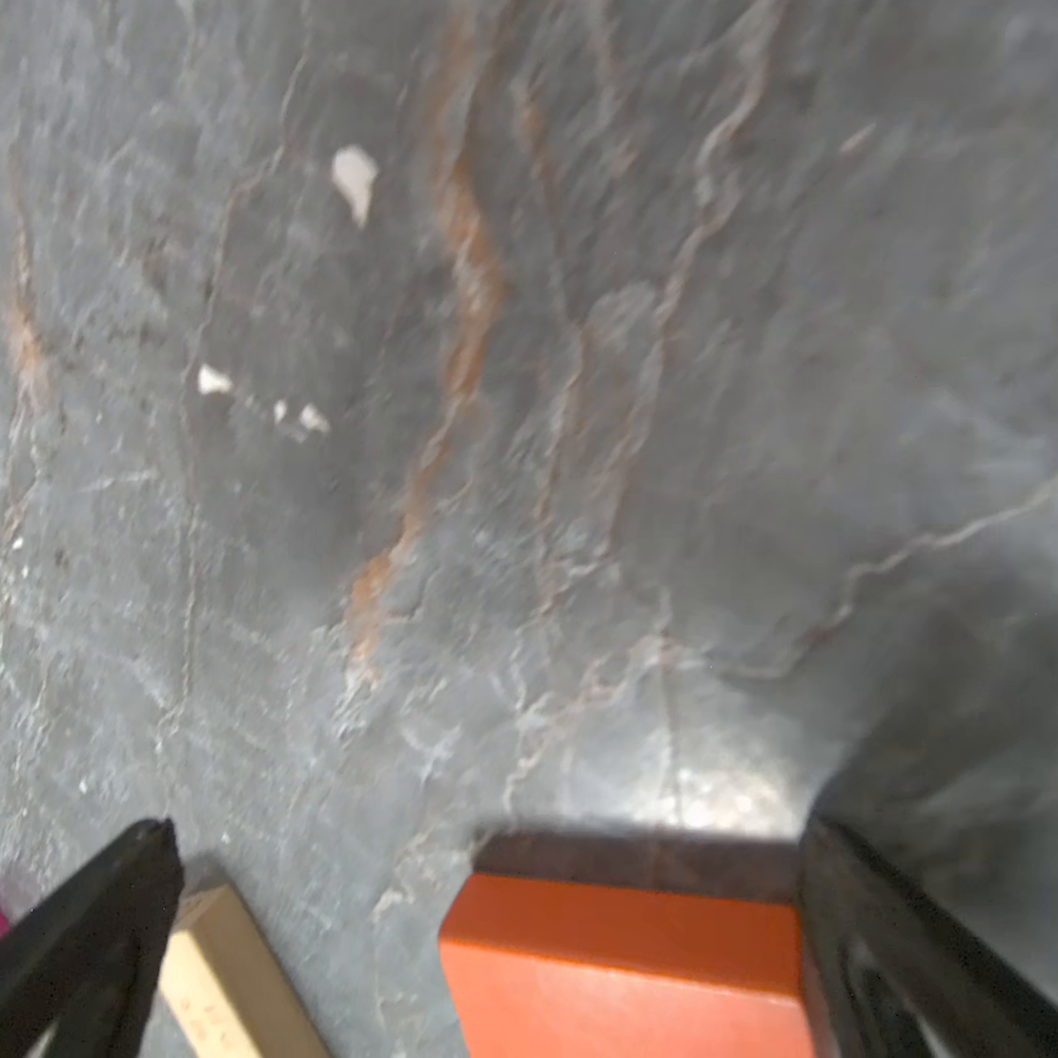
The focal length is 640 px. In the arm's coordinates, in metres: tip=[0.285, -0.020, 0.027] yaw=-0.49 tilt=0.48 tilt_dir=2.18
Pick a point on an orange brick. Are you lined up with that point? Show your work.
Orange brick: at (579, 972)
Spot straight below the gripper: (550, 769)
Gap right in the image ≈ 0.010 m
Gap up in the image ≈ -0.022 m
Image right, in the arm's axes = (cos(yaw), sin(yaw)) = (cos(-0.49), sin(-0.49)) = (0.882, -0.471)
Image up, in the arm's axes = (-sin(yaw), cos(yaw)) = (0.471, 0.882)
Move = gap right * image right + gap up * image up = 0.010 * (0.882, -0.471) + (-0.022) * (0.471, 0.882) = (-0.002, -0.024) m
New position = tip + move = (0.285, -0.020) + (-0.002, -0.024) = (0.283, -0.044) m
Distance to move = sqrt((-0.002)^2 + (-0.024)^2) = 0.024 m
Lined up (within 0.02 m)? 0.024 >= 0.02, so no
